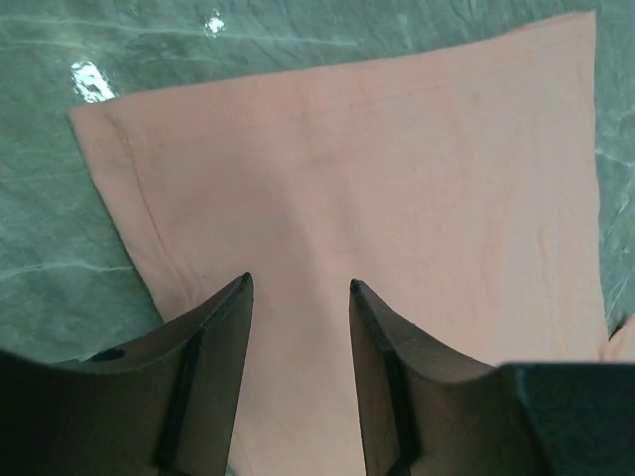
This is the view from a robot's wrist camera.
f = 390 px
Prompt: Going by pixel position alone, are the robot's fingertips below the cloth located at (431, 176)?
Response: Yes.

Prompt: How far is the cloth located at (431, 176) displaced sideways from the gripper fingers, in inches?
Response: Right by 3.5in.

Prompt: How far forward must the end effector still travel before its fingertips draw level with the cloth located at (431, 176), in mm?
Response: 135mm.

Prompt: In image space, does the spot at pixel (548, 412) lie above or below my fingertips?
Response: Below.

